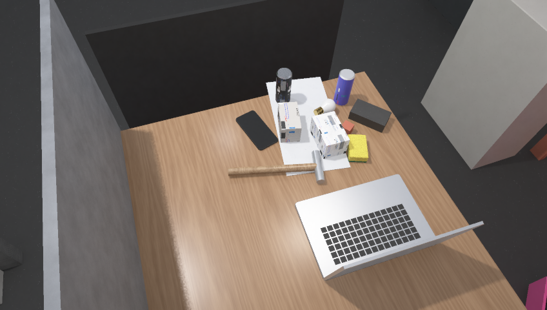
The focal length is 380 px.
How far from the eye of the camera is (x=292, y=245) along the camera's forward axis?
41.51 inches

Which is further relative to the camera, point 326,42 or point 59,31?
point 326,42

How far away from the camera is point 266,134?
126.2 centimetres

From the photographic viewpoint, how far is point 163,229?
1.072 meters

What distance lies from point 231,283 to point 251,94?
965 millimetres

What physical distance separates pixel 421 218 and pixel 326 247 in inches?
11.82

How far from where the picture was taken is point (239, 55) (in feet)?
4.991

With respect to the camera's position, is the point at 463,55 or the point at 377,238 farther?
the point at 463,55

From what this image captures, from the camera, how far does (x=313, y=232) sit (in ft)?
3.493

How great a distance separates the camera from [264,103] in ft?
4.422

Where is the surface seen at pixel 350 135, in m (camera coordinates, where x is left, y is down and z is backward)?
(-0.254, -0.063, -1.234)

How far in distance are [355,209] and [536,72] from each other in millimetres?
1261

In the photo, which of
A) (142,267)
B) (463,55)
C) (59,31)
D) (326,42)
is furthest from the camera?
(463,55)

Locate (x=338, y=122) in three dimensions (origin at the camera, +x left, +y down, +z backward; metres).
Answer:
(-0.211, -0.105, -1.208)

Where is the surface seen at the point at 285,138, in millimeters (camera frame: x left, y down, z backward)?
(-39, -54, -1232)

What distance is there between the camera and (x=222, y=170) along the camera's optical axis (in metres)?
1.188

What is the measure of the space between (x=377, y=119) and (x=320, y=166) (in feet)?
0.907

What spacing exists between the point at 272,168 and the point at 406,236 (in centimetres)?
43.7

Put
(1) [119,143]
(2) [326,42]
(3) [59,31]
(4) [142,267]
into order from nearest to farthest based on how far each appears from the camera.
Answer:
(3) [59,31] < (4) [142,267] < (1) [119,143] < (2) [326,42]

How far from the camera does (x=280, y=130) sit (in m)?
1.215

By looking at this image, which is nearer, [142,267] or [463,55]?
[142,267]

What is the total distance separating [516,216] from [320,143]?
1588 mm

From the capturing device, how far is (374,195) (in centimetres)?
113.6
